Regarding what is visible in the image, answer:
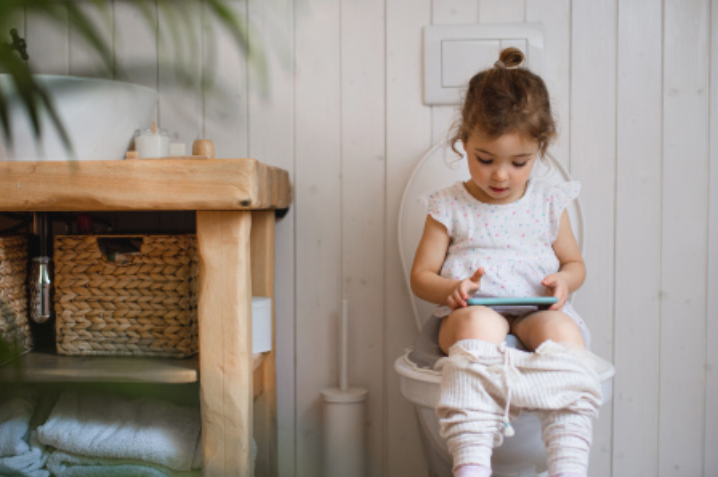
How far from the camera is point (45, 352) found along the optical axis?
1537 millimetres

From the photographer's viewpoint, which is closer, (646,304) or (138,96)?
(138,96)

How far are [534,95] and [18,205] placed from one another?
35.6 inches

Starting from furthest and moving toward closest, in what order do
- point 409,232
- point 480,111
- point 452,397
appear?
1. point 409,232
2. point 480,111
3. point 452,397

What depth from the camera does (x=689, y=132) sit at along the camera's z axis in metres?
1.73

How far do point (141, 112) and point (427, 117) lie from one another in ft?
2.01

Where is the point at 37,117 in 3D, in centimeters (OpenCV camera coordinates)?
(-8, -3, 21)

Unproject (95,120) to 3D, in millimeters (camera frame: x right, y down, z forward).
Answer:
(-468, -209, 1403)

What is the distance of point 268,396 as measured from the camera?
5.65 feet

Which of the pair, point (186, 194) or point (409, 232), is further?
point (409, 232)

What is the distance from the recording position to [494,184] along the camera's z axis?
1.45 metres

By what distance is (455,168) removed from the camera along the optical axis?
5.47 feet

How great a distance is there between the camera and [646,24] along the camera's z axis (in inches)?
68.0

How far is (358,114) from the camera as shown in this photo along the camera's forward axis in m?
1.77

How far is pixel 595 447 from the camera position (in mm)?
1780

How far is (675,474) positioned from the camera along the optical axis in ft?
5.81

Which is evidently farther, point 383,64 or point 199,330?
point 383,64

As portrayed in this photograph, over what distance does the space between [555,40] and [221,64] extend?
0.73 m

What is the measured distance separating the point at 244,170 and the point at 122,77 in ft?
3.49

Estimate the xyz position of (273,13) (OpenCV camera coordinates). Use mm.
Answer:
(-173, -454, 1601)

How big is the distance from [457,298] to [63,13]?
1169 mm

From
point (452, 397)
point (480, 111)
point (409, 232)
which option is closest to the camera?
point (452, 397)

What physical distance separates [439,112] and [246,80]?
43cm
